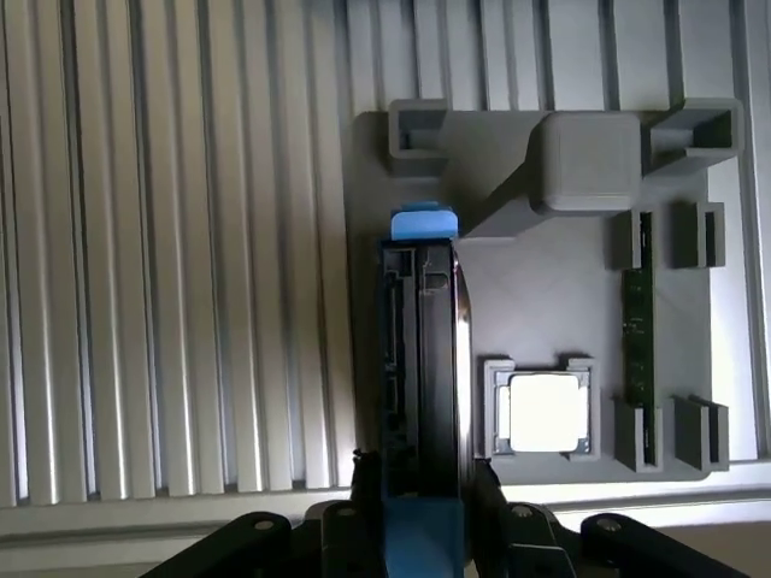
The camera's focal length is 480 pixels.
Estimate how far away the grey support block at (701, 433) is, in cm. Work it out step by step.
Real span: about 3.7 cm
Endpoints: (701, 399), (701, 470)
Apparent span = 470 - 399 = 71 px
Distance from the camera = focal length * real span / apparent span = 480 * 3.7 / 71 = 25.0 cm
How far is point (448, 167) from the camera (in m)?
0.270
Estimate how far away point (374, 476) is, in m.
0.123
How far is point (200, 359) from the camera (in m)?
0.276
